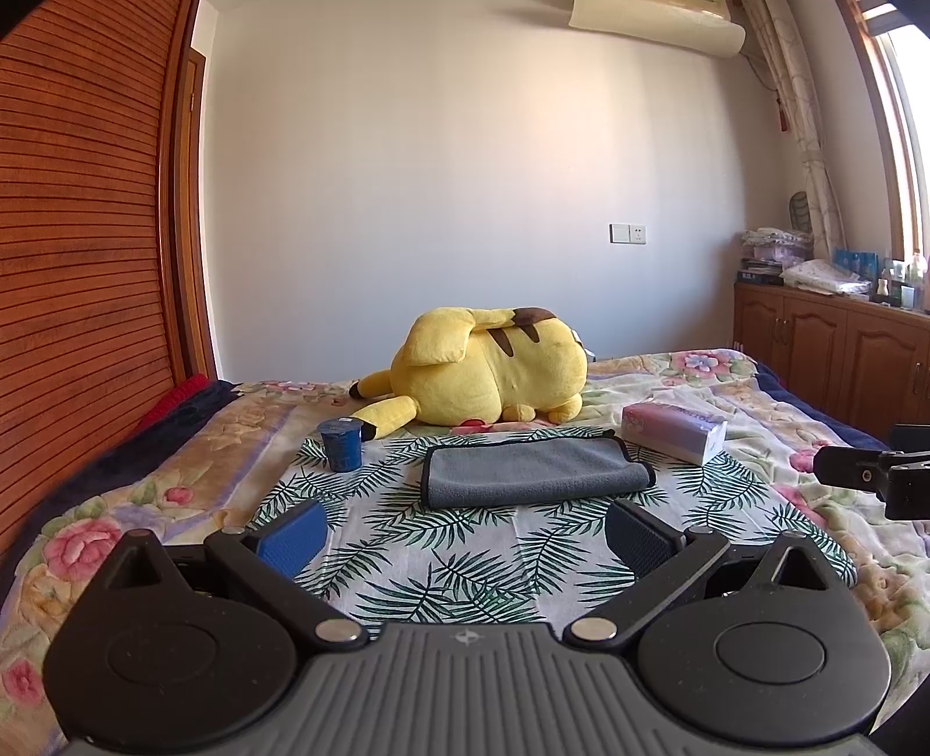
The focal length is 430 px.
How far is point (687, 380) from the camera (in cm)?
99.5
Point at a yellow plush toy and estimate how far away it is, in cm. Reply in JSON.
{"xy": [489, 366], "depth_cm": 80.6}
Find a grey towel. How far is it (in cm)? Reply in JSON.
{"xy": [560, 468], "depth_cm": 56.4}
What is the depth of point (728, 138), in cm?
152.1
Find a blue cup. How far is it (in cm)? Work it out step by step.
Pixel: (340, 434)
Opposite edges: (340, 417), (340, 471)
Size in pixels = 471 - 417 = 54 px
Actual size ≈ 7.8 cm
Depth = focal length * actual size / size in pixels = 430 * 7.8 / 54 = 62.1 cm
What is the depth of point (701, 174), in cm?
159.3
